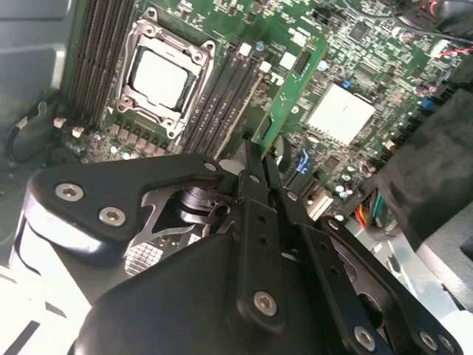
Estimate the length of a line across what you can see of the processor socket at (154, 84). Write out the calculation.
Physical size ≈ 8.2 cm
Edges: (139, 113), (179, 37)
Size in the image = √((179 - 139)² + (113 - 37)²) = 86 px
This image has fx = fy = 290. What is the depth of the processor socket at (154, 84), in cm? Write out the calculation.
Depth = focal length × physical size / size in the image = 290 × 8.2 / 86 = 27.7 cm
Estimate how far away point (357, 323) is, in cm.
7.0
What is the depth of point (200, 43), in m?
0.254
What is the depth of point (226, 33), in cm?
24.8
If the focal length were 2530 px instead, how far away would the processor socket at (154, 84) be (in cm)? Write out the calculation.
Depth = focal length × physical size / size in the image = 2530 × 8.2 / 86 = 241.2 cm
